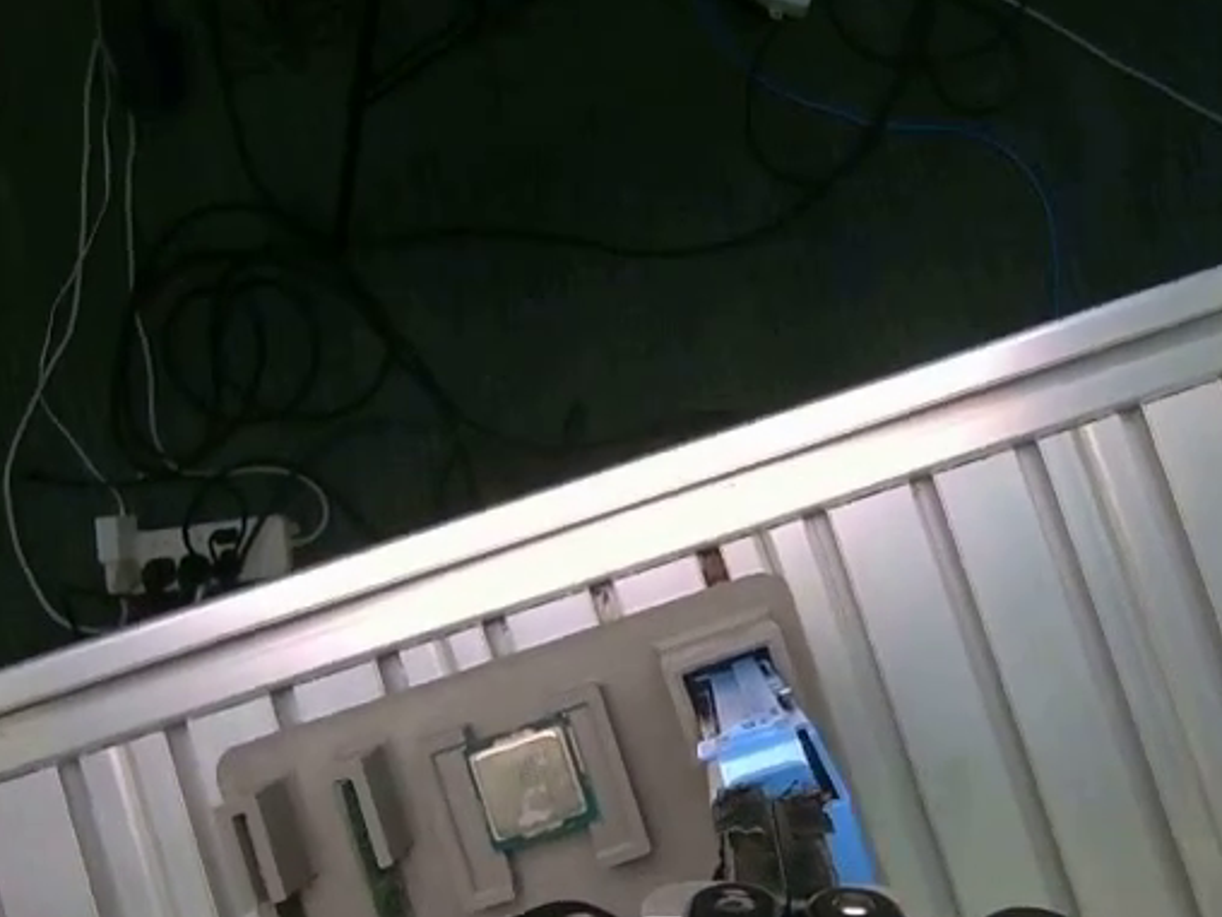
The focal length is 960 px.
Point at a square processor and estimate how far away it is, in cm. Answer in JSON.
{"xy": [530, 778], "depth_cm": 31.1}
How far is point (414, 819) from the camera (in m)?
0.319
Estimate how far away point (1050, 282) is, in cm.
116.9
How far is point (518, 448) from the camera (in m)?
1.155
